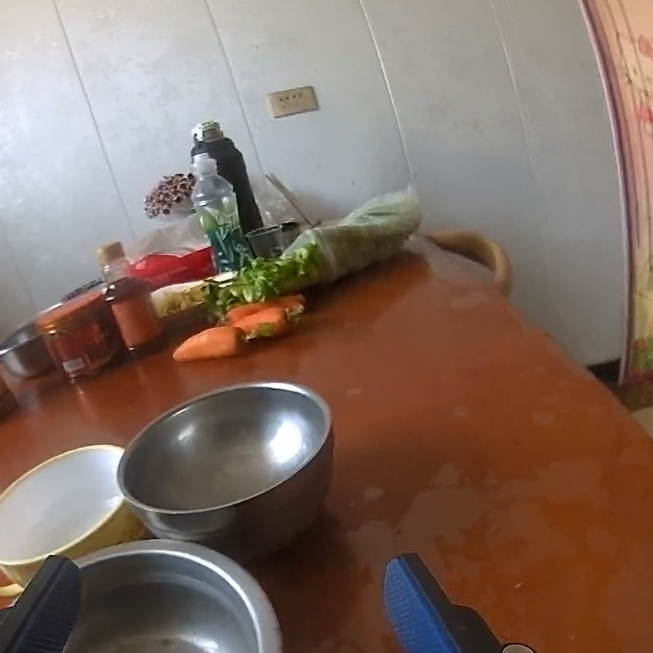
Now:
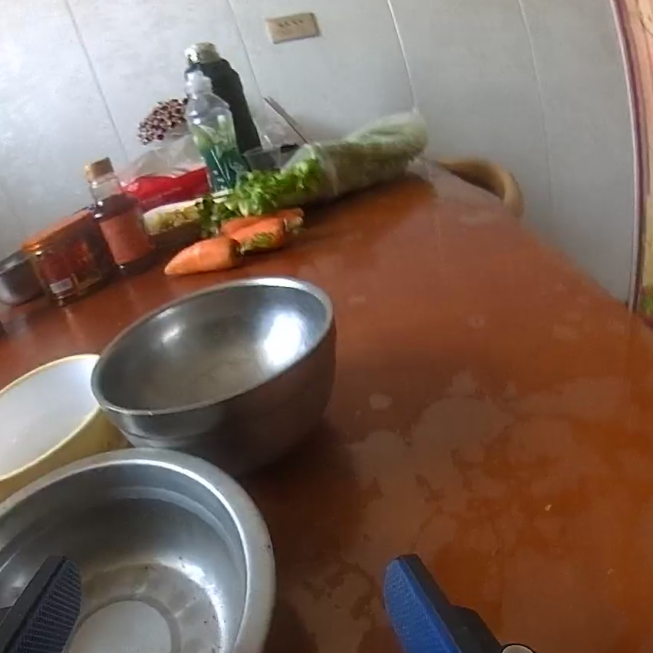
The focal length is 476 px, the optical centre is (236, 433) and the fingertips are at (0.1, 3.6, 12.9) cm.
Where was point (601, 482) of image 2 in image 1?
[568, 558]
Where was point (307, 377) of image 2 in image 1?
[309, 479]
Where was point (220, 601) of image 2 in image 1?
out of view
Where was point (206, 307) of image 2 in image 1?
[217, 408]
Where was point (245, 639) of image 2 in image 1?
out of view
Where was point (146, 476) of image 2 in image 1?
[167, 564]
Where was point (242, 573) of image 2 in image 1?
[253, 643]
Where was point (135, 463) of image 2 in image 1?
[156, 552]
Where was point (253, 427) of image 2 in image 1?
[262, 523]
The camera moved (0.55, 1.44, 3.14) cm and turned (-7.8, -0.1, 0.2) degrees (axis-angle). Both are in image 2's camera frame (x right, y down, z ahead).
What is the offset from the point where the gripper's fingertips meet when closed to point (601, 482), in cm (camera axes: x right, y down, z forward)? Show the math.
In image 1: (568, 558)
Lens distortion: too large to triangulate
Estimated depth ≈ 15.9 cm
Right of the camera ≈ 15.8 cm
Down from the camera ≈ 2.1 cm
From the fingertips = (right, down, depth) − fingertips = (15.8, 2.1, 15.9) − (0.1, 3.6, 12.9) = (15.7, -1.5, 3.0) cm
Between the fingers? no
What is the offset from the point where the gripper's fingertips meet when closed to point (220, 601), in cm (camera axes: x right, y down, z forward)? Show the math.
In image 1: out of view, so can't triangulate
Estimated depth ≈ 17.3 cm
Right of the camera ≈ -0.6 cm
Down from the camera ≈ 6.4 cm
From the fingertips = (right, down, depth) − fingertips = (-0.6, 6.4, 17.3) − (0.1, 3.6, 12.9) = (-0.7, 2.8, 4.4) cm
Between the fingers? no
